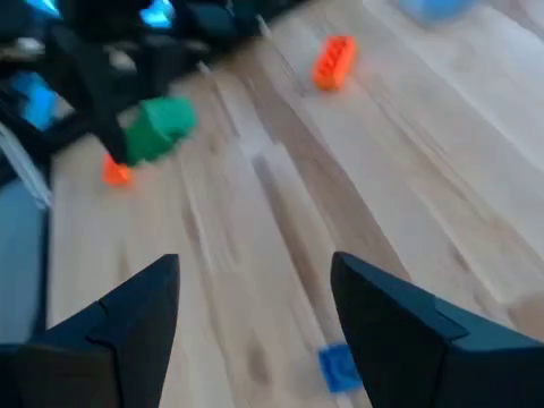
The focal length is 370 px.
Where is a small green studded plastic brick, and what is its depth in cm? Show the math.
Pixel: (166, 120)
Edge pixels: (125, 135), (195, 123)
Apparent size = √((195 − 125)² + (135 − 123)²) = 71 px
Actual size ≈ 4.6 cm
Distance = focal length × actual size / apparent size = 370 × 4.6 / 71 = 24.0 cm
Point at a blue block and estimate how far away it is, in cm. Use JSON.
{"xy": [337, 364], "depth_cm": 28.3}
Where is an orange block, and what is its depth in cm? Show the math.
Pixel: (334, 62)
Edge pixels: (322, 88), (346, 36)
Apparent size = √((346 − 322)² + (88 − 36)²) = 57 px
Actual size ≈ 7.2 cm
Distance = focal length × actual size / apparent size = 370 × 7.2 / 57 = 46.7 cm
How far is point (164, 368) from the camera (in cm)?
8.9
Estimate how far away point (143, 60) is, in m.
0.244
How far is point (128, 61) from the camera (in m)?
0.255
